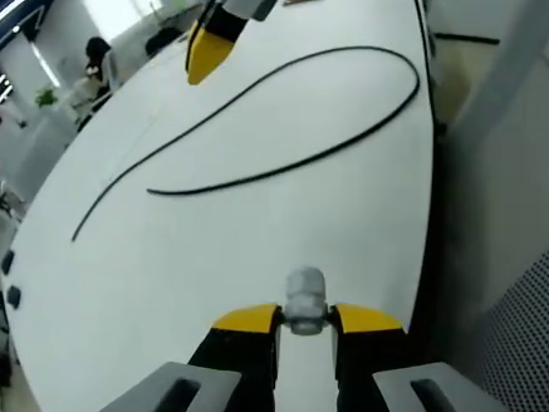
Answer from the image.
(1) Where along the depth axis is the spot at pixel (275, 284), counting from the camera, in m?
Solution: 0.244
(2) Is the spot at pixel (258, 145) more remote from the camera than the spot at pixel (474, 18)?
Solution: No
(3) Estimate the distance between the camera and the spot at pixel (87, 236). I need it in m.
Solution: 0.408
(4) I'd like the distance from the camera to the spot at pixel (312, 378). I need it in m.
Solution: 0.184
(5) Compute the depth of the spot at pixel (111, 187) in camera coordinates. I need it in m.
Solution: 0.464
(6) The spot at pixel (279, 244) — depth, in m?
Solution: 0.266
